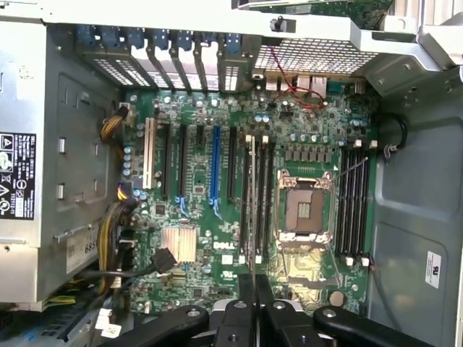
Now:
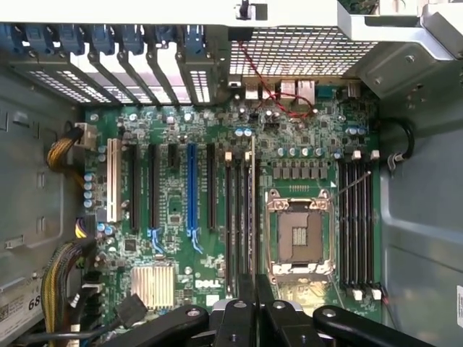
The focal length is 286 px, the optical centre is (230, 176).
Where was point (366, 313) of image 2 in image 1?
[355, 277]
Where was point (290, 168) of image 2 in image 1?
[300, 152]
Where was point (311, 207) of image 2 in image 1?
[315, 186]
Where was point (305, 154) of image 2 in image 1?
[314, 140]
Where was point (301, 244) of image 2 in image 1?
[305, 217]
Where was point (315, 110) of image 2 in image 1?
[325, 103]
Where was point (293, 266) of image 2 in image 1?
[296, 235]
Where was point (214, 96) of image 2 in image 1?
[240, 86]
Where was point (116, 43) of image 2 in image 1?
[169, 41]
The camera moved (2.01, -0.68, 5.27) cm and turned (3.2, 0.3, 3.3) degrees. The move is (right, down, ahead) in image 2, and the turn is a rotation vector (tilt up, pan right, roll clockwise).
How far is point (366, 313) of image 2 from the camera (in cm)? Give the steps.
Match in image 1: (355, 277)
Lens distortion: small
Corrected for the turn = (355, 277) rotated by (-3.2, -0.3, -3.3) degrees = (362, 288)
Parallax in y = 288 − 313 = -25 px
Pixels from centre = 288 − 176 = 112 px
Depth = (focal length × move down − pixels from centre × move ahead) ÷ parallax = (286 × (-0.68) − 112 × 5.27) ÷ (-25) = (-194.48 − 590.24) ÷ (-25) = -784.72 ÷ (-25) = 31.4 cm
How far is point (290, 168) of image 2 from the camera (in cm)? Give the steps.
Match in image 1: (300, 152)
Lens distortion: small
Corrected for the turn = (300, 152) rotated by (-3.2, -0.3, -3.3) degrees = (297, 164)
Parallax in x = 297 − 290 = 7 px, too small to triangulate
Depth ≈ 31.3 cm
